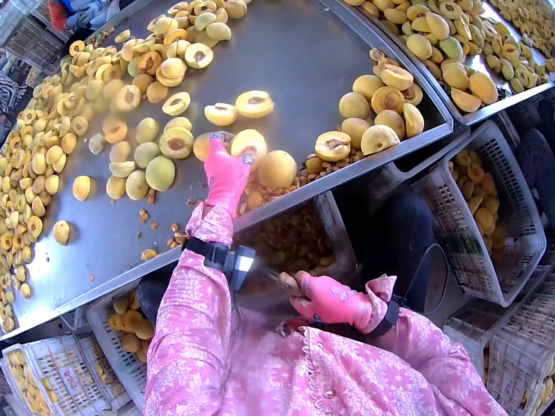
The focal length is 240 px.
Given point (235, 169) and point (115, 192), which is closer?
point (235, 169)

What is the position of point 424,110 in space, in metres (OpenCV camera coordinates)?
(0.330, -0.222, 0.434)

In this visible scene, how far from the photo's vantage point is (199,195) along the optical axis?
0.455 meters

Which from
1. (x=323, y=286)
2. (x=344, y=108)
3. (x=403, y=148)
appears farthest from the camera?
(x=344, y=108)

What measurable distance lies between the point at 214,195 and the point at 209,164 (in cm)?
5.5

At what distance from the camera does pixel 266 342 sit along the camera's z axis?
367 millimetres

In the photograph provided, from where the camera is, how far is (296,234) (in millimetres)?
723

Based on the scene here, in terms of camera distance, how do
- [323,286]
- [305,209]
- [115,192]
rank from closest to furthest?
[323,286]
[115,192]
[305,209]

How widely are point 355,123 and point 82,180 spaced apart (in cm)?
69.7

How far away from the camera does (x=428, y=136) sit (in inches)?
14.53

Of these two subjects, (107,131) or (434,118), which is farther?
(107,131)

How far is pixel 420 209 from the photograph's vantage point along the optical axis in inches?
13.99

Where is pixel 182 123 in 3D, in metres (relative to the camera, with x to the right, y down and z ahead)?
(-0.205, -0.188, 0.471)

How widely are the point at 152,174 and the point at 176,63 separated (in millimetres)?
284

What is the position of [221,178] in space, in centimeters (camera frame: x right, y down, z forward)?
(-8.2, -4.4, 34.4)

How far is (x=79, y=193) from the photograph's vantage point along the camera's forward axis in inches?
19.63

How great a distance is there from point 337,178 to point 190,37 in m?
0.585

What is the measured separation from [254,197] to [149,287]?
0.866 feet

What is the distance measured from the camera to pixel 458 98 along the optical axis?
0.374m

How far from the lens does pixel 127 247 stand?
0.466m

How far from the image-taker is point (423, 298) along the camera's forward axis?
1.237 feet

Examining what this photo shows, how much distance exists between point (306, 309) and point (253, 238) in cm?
43.9
